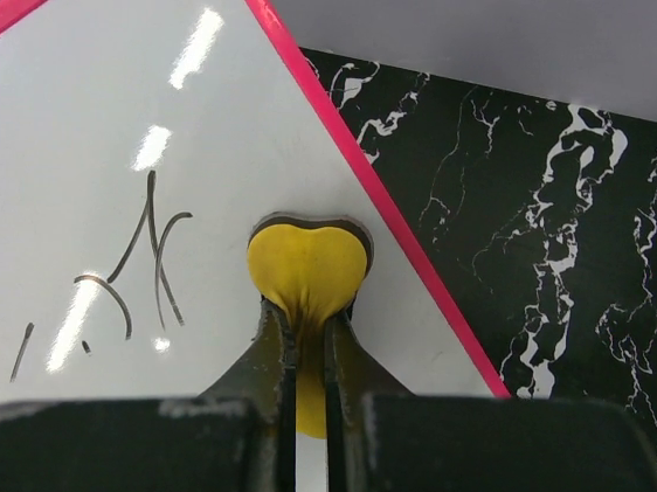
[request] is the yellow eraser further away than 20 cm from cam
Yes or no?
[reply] No
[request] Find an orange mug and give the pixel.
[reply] The camera can't see the orange mug from here.
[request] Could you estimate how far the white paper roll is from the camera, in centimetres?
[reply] There isn't a white paper roll in this view.
